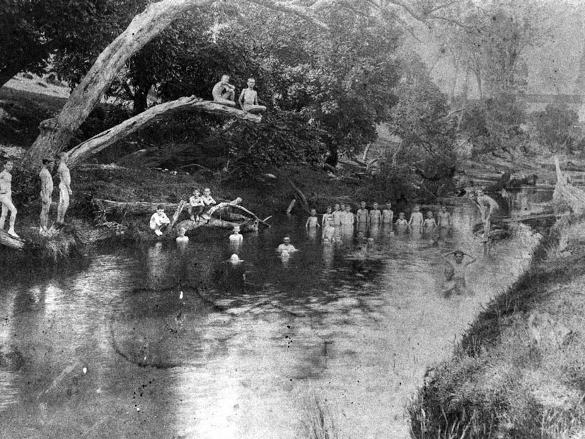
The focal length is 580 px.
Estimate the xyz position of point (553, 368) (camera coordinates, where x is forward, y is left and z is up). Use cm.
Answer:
(728, -328, -187)

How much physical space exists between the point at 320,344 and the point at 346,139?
62.2 ft

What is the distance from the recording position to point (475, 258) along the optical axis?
15158 millimetres

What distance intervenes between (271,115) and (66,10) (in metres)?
8.81

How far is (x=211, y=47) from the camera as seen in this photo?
73.9ft

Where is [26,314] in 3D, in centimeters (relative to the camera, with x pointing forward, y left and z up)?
(1089, 502, -178)

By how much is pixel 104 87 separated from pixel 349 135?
1288 centimetres

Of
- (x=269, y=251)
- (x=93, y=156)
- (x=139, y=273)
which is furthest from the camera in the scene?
(x=93, y=156)

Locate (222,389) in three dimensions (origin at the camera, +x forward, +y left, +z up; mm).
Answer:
(7865, 953, -2304)

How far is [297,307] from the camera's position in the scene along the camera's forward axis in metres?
11.8

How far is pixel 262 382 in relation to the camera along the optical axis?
811 cm

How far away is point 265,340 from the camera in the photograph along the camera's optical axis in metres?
9.77

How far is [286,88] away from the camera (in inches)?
996

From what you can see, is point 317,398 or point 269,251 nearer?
point 317,398

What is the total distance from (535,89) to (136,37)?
14.5 meters

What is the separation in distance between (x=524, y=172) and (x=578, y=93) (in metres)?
8.10

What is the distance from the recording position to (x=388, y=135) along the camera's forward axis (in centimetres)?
3551

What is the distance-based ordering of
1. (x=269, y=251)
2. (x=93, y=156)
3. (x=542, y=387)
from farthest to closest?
(x=93, y=156)
(x=269, y=251)
(x=542, y=387)

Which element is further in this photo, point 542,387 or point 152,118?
point 152,118

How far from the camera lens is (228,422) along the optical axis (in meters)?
6.96

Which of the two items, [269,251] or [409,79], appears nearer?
[269,251]

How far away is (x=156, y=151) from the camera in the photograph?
2535 cm

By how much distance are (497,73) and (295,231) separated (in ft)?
32.8
